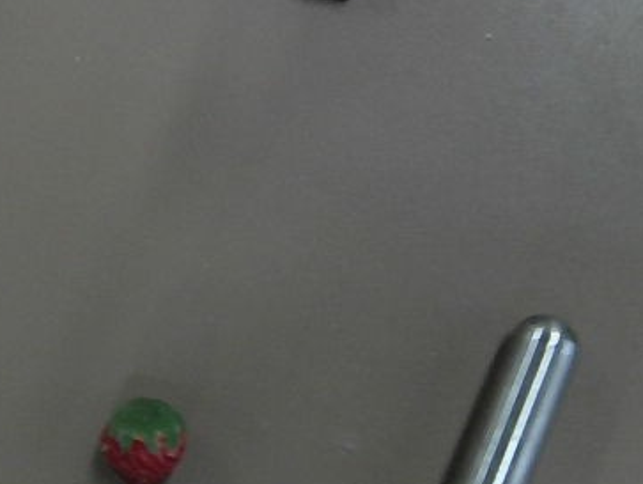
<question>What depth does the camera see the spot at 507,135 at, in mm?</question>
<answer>Approximately 349 millimetres.</answer>
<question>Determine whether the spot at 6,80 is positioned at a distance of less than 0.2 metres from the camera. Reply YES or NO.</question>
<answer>NO</answer>
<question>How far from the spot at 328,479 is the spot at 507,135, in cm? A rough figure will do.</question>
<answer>16 centimetres or so.</answer>
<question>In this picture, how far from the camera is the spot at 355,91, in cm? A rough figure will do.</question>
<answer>It's about 35 centimetres away.</answer>
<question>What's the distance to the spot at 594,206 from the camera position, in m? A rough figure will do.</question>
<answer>Roughly 0.34 metres from the viewpoint.</answer>
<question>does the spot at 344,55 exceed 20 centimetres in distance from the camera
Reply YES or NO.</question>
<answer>YES</answer>
